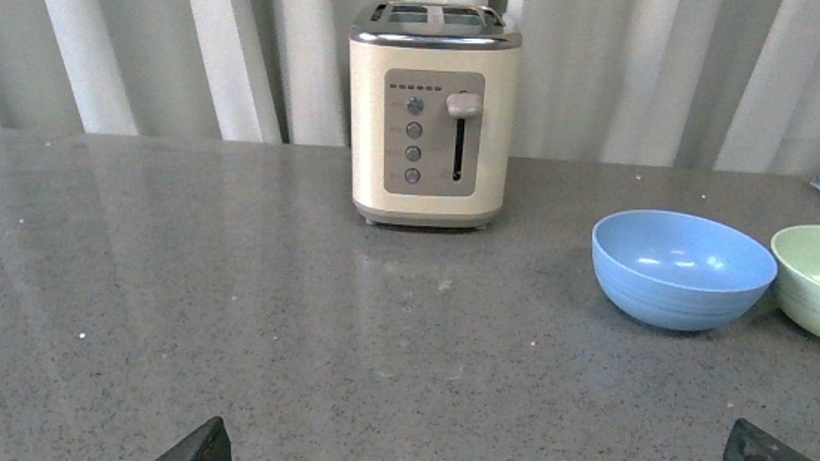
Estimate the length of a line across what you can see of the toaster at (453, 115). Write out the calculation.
Real span ≈ 14.2 cm
Edge pixels: (351, 111), (512, 118)
Apparent span = √((512 - 351)² + (118 - 111)²) = 161 px
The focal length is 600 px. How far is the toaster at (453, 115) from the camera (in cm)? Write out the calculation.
Depth = focal length · real span / apparent span = 600 · 14.2 / 161 = 52.9 cm
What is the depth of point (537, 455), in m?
0.340
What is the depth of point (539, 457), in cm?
33.9
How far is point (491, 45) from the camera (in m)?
0.480
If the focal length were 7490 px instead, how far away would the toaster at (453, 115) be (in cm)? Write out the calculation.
Depth = focal length · real span / apparent span = 7490 · 14.2 / 161 = 660.6 cm
